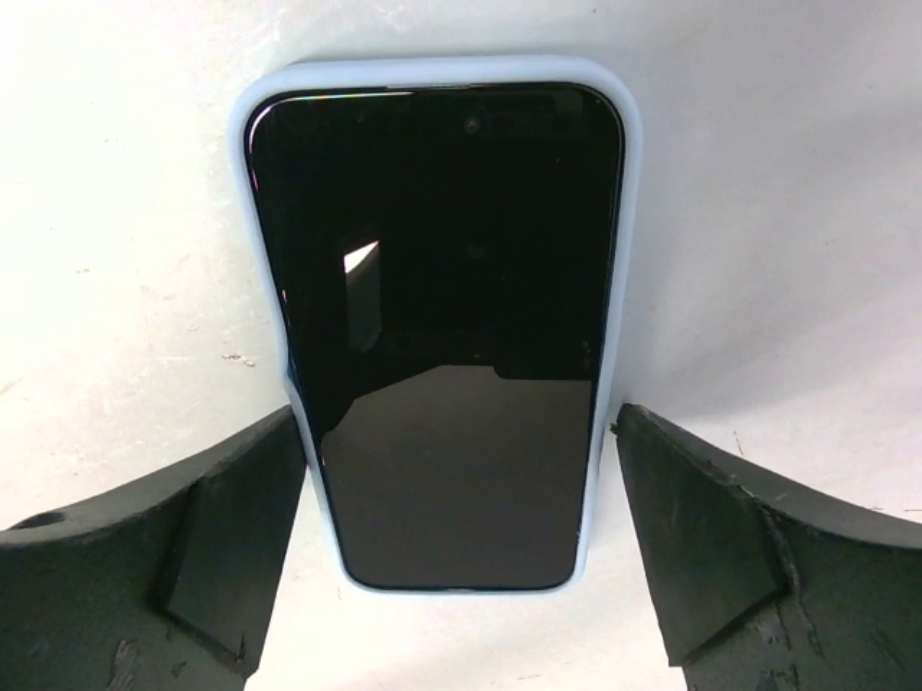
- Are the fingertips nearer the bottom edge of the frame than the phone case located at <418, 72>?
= yes
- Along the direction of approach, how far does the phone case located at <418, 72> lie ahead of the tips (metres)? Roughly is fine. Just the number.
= 0.02
